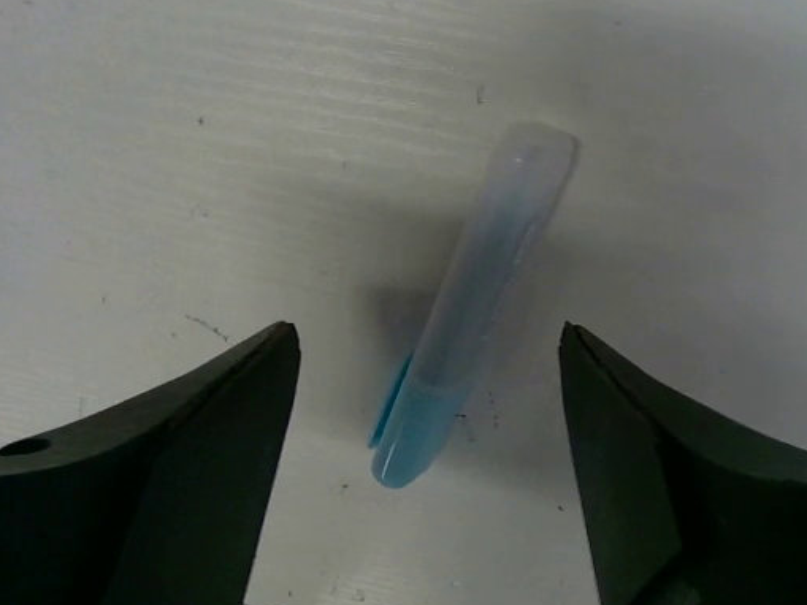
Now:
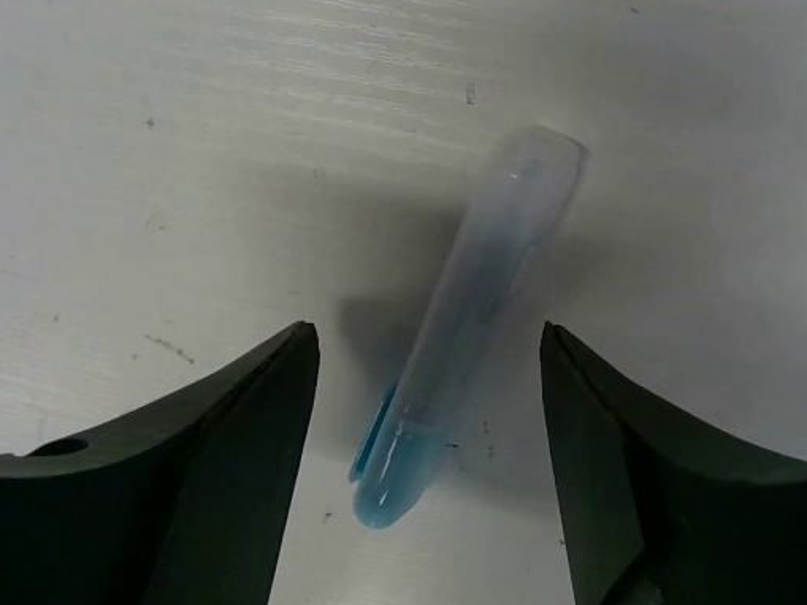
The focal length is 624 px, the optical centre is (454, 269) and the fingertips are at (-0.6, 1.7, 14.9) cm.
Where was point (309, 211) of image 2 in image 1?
[338, 198]
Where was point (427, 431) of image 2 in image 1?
[440, 393]
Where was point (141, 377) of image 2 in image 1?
[180, 353]
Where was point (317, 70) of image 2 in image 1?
[349, 74]
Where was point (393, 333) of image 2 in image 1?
[414, 302]
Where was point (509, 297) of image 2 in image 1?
[512, 270]
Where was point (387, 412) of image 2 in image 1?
[402, 384]
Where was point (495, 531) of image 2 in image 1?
[500, 500]
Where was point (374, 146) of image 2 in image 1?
[395, 140]
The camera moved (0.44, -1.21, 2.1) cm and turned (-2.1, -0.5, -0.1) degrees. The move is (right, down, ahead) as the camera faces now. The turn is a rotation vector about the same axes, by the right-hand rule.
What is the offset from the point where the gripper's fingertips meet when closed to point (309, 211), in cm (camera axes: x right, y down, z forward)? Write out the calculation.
In image 1: (338, 198)
Lens distortion: small
Corrected for the turn = (338, 198) rotated by (2.1, 0.5, 0.1) degrees = (343, 175)
Parallax in y = 175 - 211 = -36 px
Pixels from centre = 175 - 269 = -94 px
Depth = (focal length * move down - pixels from centre * move ahead) / parallax = (624 * (-1.21) - (-94) * 2.1) / (-36) = (-755.04 - (-197.4)) / (-36) = -557.64 / (-36) = 15.5 cm
Right of the camera = (x - centre x) * depth / focal length = (309 - 454) * 15.5 / 624 = -3.6 cm
Down from the camera = (y - centre y) * depth / focal length = (211 - 269) * 15.5 / 624 = -1.4 cm
Offset = (right, down, depth) - fingertips = (-3.6, -1.4, 15.5) - (-0.6, 1.7, 14.9) = (-3.0, -3.1, 0.6) cm
Between the fingers? no
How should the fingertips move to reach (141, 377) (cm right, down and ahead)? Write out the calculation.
In image 1: (180, 353)
Lens distortion: small
Corrected for the turn = (180, 353) rotated by (2.1, 0.5, 0.1) degrees = (187, 329)
Parallax in y = 329 - 377 = -48 px
Pixels from centre = 329 - 269 = 60 px
Depth = (focal length * move down - pixels from centre * move ahead) / parallax = (624 * (-1.21) - 60 * 2.1) / (-48) = (-755.04 - 126) / (-48) = -881.04 / (-48) = 18.4 cm
Right of the camera = (x - centre x) * depth / focal length = (141 - 454) * 18.4 / 624 = -9.2 cm
Down from the camera = (y - centre y) * depth / focal length = (377 - 269) * 18.4 / 624 = 3.2 cm
Offset = (right, down, depth) - fingertips = (-9.2, 3.2, 18.4) - (-0.6, 1.7, 14.9) = (-8.6, 1.5, 3.5) cm
Between the fingers? no
